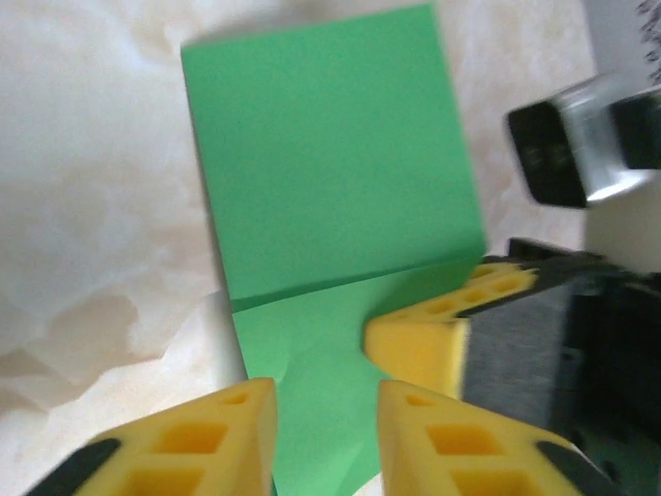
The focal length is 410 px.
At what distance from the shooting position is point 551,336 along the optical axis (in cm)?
12.7

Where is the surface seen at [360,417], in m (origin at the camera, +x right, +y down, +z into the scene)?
(0.014, 0.064, 0.155)

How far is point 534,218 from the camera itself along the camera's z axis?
33.5 centimetres

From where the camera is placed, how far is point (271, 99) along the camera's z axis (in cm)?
15.1

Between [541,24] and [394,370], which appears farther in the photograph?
[541,24]

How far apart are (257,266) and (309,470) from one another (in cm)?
7.9

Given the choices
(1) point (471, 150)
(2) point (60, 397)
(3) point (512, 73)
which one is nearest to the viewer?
(2) point (60, 397)

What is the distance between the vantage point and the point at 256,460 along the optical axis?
0.071 m

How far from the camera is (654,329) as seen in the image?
0.406 ft

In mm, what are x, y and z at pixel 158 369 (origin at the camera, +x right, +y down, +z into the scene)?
(-56, 40, 136)

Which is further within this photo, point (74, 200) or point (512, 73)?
point (512, 73)

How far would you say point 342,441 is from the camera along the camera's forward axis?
0.154m

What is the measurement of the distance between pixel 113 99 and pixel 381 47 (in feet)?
0.320

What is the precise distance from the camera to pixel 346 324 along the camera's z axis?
6.00 inches

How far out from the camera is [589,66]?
1.544 ft

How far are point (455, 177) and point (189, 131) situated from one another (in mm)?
101

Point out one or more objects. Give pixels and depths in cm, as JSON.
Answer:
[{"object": "sheet", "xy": [331, 165], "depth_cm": 15.1}]

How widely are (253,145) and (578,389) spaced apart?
0.143 metres
